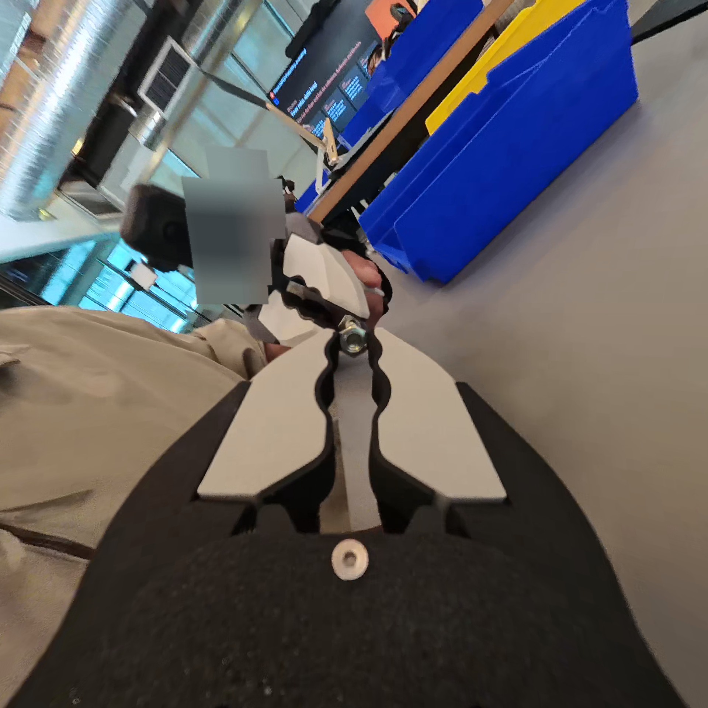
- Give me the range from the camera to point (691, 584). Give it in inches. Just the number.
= 4.3
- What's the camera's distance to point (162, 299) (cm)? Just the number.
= 443.3
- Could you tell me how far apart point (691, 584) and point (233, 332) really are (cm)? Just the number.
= 46.7
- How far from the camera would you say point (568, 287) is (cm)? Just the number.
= 22.9
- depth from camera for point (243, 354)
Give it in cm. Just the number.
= 43.0
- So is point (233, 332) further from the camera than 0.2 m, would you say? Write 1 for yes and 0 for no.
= 1
